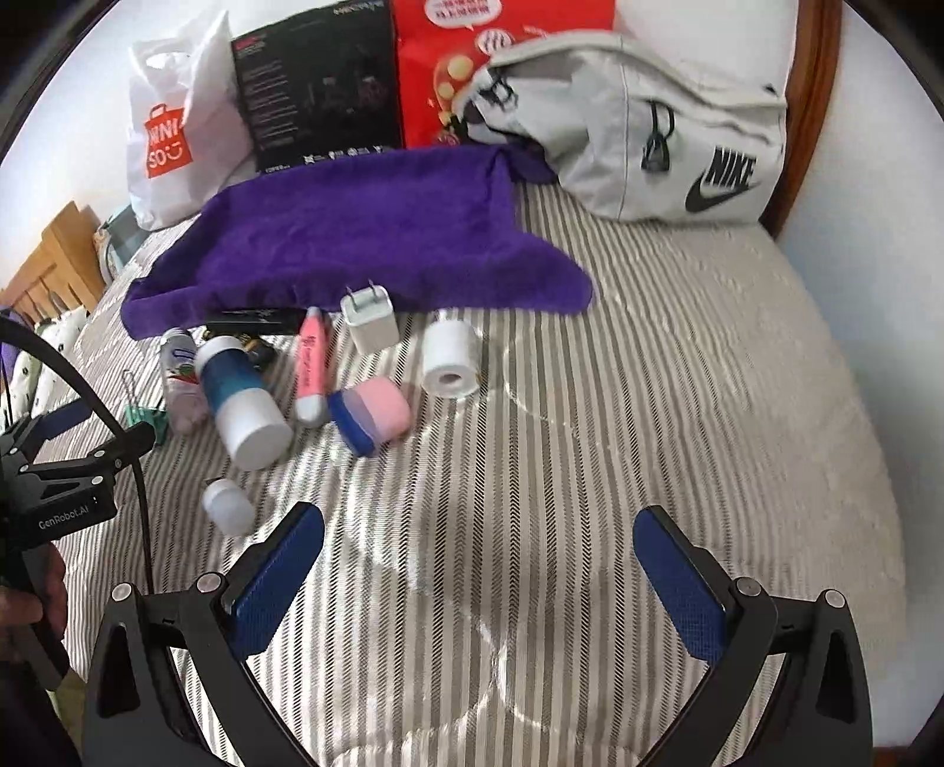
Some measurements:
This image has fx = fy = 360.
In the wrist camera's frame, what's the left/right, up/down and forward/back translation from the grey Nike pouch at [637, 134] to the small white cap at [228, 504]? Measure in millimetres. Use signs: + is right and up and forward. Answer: [-243, -259, -73]
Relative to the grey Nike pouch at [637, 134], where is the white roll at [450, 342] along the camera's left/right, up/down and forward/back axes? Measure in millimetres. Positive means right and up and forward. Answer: [-139, -182, -34]
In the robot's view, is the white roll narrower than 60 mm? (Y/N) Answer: Y
